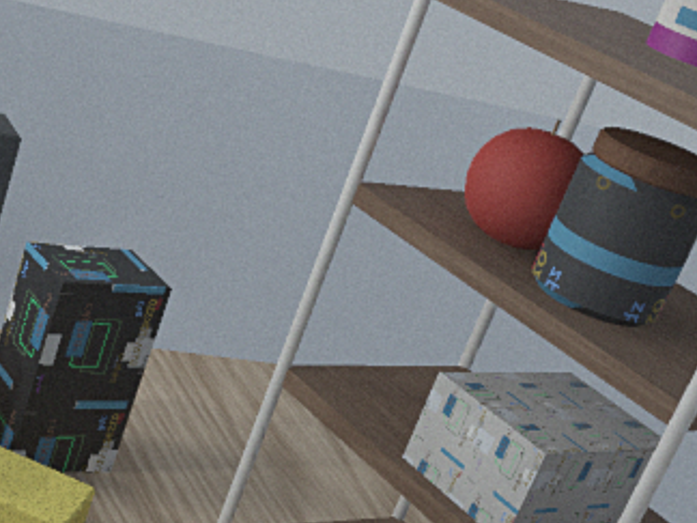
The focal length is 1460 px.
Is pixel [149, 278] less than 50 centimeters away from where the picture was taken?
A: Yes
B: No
B
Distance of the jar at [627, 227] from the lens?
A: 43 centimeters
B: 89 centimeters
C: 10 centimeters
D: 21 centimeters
B
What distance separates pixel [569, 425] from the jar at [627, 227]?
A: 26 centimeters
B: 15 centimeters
B
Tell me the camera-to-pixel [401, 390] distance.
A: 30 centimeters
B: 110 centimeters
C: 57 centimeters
B
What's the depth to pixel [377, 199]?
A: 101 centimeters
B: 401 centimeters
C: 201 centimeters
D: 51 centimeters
A
